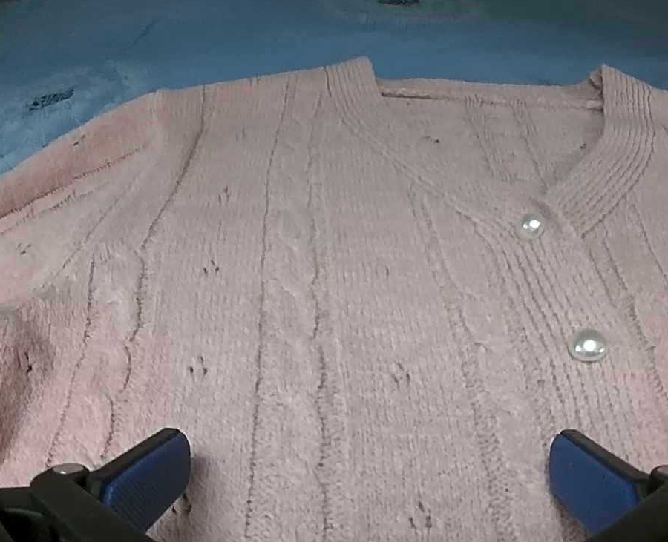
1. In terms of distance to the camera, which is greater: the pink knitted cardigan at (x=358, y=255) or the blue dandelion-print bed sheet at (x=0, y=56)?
the blue dandelion-print bed sheet
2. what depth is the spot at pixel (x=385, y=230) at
22.8 cm
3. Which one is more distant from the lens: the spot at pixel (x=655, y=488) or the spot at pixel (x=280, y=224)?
the spot at pixel (x=280, y=224)
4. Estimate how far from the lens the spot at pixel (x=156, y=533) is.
13.7 cm
